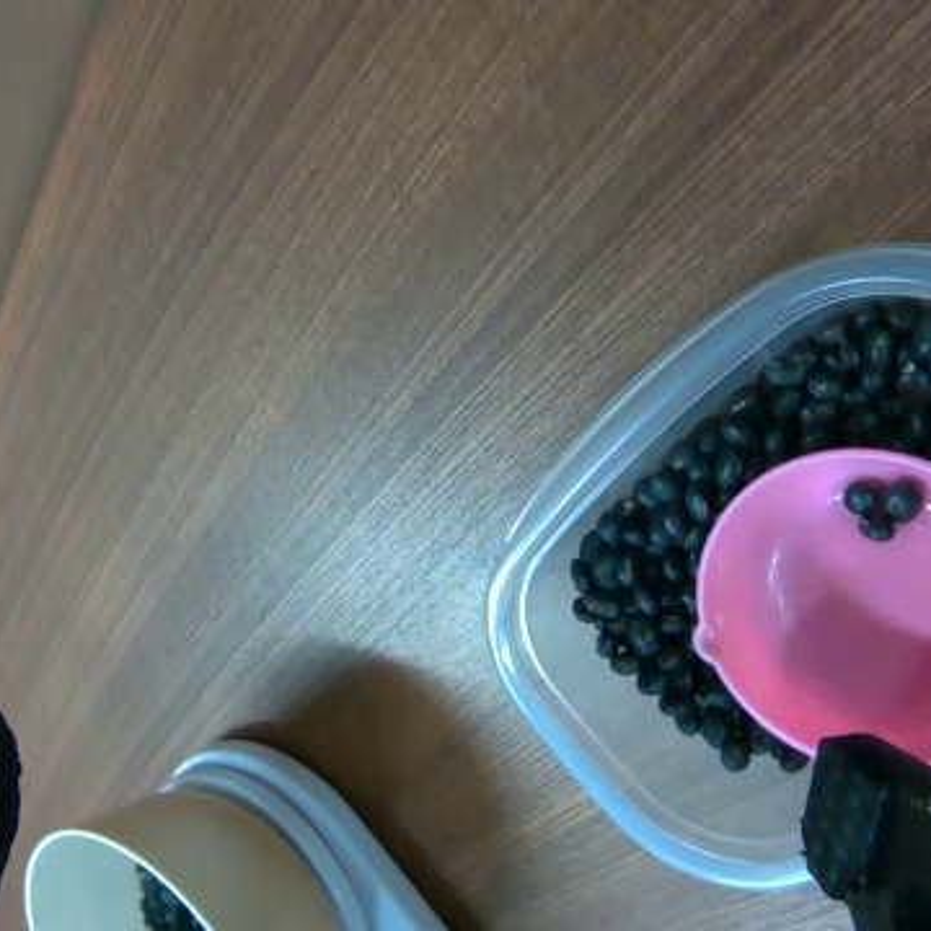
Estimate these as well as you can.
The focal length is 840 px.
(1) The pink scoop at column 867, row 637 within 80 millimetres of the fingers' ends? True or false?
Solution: False
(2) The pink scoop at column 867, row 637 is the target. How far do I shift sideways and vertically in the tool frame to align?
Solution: 112 millimetres to the right; 58 millimetres down
